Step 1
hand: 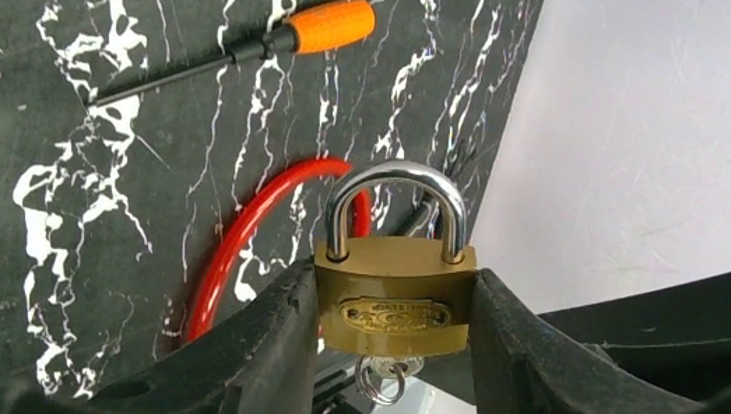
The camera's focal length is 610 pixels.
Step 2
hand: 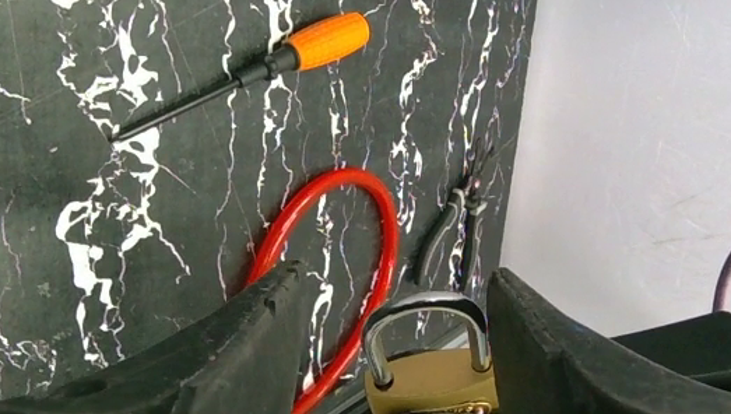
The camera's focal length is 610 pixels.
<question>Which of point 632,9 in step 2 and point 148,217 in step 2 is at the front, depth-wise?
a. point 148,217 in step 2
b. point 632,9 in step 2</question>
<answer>a</answer>
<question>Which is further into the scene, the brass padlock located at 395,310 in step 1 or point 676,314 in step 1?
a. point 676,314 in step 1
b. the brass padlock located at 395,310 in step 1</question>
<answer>a</answer>
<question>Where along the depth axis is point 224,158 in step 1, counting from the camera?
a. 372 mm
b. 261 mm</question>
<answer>a</answer>
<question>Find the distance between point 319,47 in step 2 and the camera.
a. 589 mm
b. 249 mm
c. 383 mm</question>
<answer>c</answer>
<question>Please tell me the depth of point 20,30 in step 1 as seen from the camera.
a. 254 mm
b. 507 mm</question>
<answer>a</answer>
